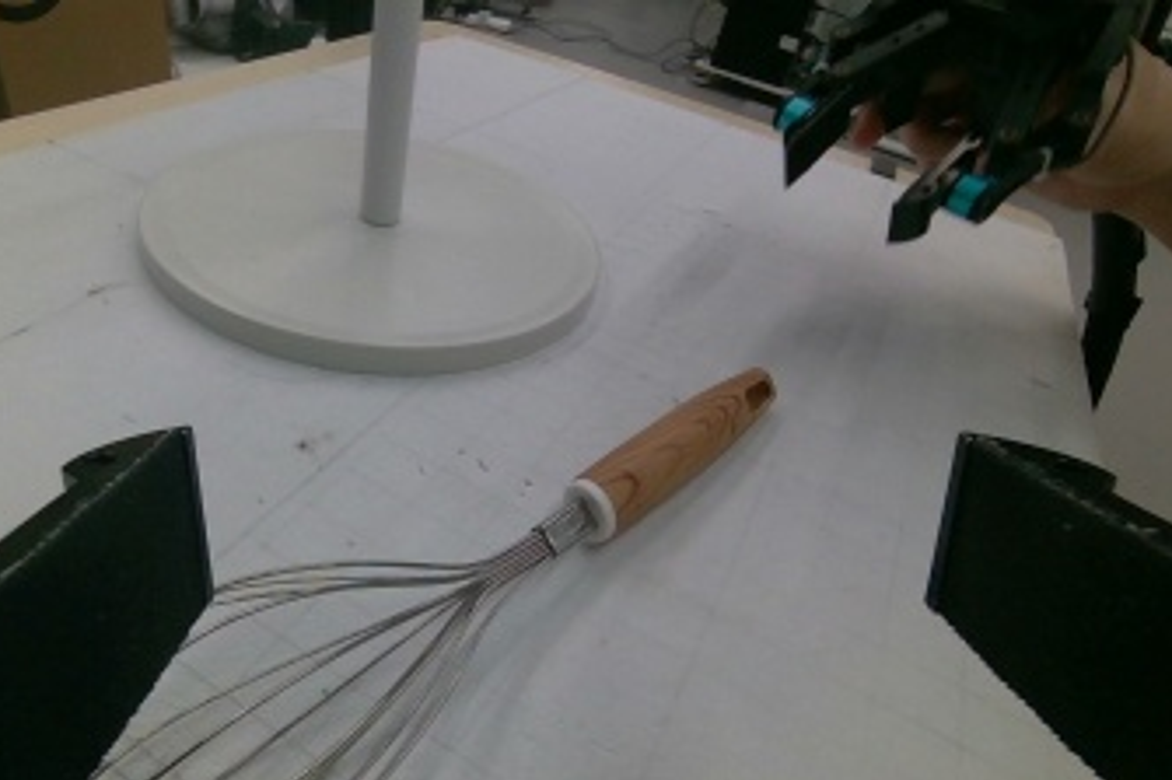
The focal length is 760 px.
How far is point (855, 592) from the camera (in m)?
0.24
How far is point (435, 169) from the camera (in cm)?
41.2
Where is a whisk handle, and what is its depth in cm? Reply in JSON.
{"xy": [631, 480], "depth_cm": 22.9}
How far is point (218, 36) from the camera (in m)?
2.21
